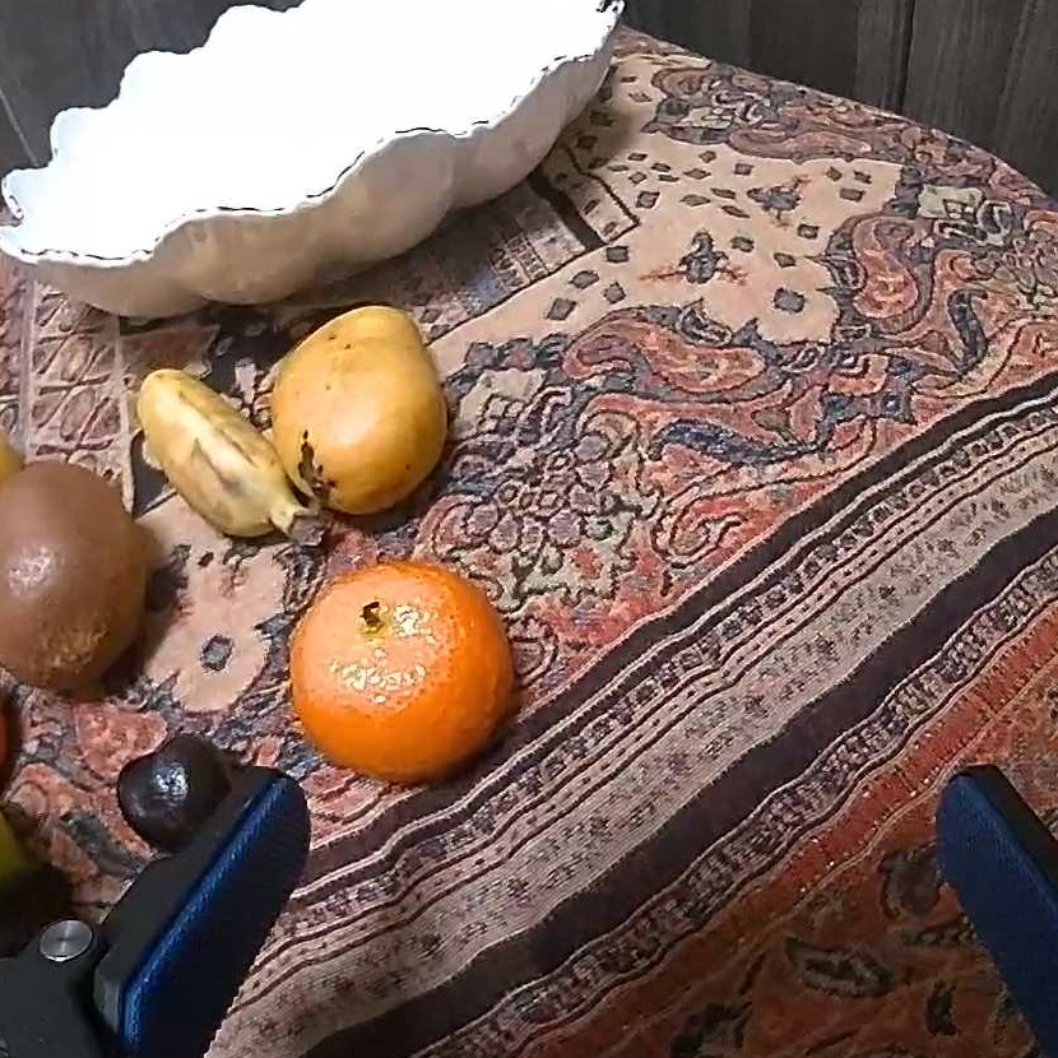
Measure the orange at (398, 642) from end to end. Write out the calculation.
Physical span ~ 4.5 cm
Edges: (392, 562), (410, 782)
Apparent span = sqrt((410 - 392)**2 + (782 - 562)**2) = 221 px
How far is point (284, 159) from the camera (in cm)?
32.9
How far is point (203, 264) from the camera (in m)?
0.21
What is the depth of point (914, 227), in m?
0.26
